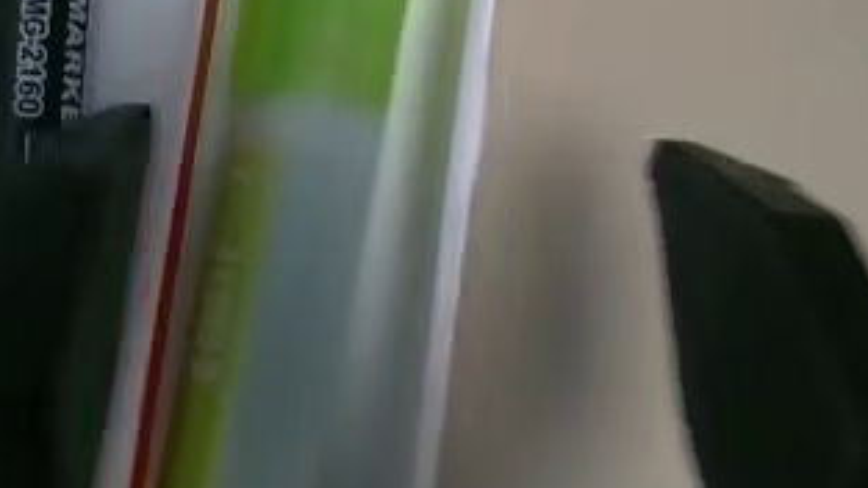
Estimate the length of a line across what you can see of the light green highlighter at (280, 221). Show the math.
Actual size ≈ 2.0 cm
Edge pixels: (214, 211), (364, 235)
Size in the image = √((364 − 214)² + (235 − 211)²) = 152 px
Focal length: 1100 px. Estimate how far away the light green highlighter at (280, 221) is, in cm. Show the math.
Distance from the camera = focal length × actual size / size in the image = 1100 × 2.0 / 152 = 14.5 cm
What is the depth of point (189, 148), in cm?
15.0
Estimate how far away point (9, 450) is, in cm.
7.4
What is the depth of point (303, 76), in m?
0.15
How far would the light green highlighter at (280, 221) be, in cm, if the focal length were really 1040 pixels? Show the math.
Distance from the camera = focal length × actual size / size in the image = 1040 × 2.0 / 152 = 13.7 cm
